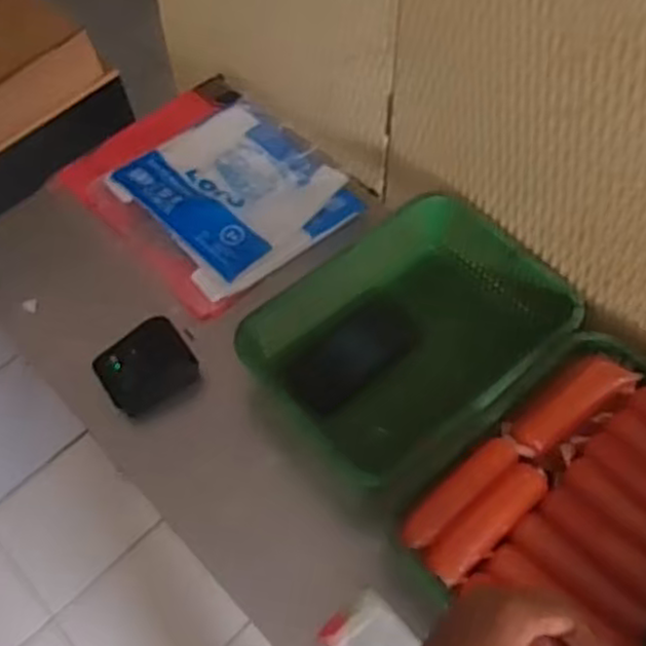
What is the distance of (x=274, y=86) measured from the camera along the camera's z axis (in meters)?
1.223

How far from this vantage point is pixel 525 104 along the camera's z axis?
0.803 meters

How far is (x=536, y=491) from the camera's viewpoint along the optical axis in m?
0.735

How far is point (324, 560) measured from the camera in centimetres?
84.1

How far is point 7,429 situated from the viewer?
6.000ft

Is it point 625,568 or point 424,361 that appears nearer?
point 625,568

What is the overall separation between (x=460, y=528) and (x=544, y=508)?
88 mm

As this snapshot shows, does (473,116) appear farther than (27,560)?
No

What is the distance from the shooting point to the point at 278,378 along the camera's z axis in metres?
0.913

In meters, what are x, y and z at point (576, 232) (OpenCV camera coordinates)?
(0.284, -0.101, 0.843)

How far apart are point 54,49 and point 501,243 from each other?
2.744ft

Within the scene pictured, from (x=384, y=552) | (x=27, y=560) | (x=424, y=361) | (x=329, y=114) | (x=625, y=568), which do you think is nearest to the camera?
(x=625, y=568)

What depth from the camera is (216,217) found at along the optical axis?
40.54 inches

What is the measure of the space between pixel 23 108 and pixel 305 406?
77.8 centimetres

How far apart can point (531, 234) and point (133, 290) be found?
1.708ft

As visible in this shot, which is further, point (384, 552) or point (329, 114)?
point (329, 114)

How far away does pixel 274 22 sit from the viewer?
1.125 meters

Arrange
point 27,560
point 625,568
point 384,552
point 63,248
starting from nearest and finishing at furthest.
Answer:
point 625,568 < point 384,552 < point 63,248 < point 27,560

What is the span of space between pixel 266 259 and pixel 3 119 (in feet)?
1.950

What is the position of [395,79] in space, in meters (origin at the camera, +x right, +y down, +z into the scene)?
(0.094, -0.314, 0.980)

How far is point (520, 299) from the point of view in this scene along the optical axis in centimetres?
90.1

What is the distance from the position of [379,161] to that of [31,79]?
24.47 inches

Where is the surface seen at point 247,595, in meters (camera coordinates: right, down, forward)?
(-0.085, 0.304, 0.841)
